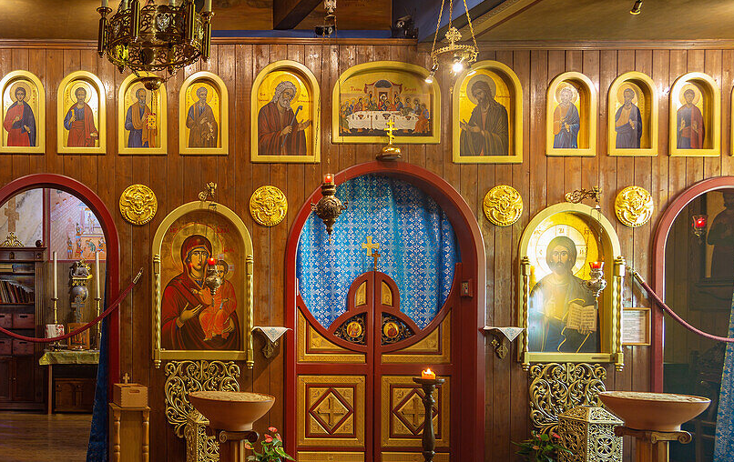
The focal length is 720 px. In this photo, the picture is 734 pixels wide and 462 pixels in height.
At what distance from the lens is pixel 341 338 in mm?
7185

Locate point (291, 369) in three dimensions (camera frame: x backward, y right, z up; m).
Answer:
(-6.84, -0.73, -1.34)

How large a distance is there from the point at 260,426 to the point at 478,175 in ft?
10.6

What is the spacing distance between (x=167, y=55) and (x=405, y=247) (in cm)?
399

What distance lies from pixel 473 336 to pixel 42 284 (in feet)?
25.9

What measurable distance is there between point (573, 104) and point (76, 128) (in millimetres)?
4869

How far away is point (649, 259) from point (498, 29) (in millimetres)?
2687

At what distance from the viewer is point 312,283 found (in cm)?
724

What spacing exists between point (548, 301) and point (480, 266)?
0.76 metres

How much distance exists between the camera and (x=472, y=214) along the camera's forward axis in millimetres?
7127

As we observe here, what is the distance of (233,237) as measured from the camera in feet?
22.7

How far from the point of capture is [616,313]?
709 centimetres

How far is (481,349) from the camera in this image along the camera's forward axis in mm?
7011

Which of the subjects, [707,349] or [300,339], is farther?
[707,349]

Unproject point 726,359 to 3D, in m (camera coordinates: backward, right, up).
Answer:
(-7.73, 3.73, -1.35)

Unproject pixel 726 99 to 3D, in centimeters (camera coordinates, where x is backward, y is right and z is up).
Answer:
(-739, 352, 129)

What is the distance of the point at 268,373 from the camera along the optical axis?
683 centimetres

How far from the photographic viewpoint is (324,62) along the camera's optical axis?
7.09m

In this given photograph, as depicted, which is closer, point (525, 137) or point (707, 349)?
point (525, 137)

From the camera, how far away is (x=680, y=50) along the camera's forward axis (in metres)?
7.35
